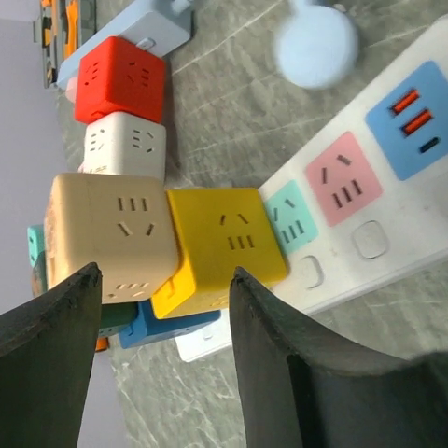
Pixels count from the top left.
Q: For the yellow cube socket located at column 221, row 243, what's the left/right correction for the gripper? Give it in inches. No need to be exact.
A: right: 1
Q: How far forward of the tool tip is the yellow cube socket located at column 221, row 243, along the tool axis? Give it in inches. No need to be exact. Just the number.
A: 2
Q: Are the gripper fingertips closer than 2.9 inches to the beige cube socket located at column 110, row 233?
A: yes
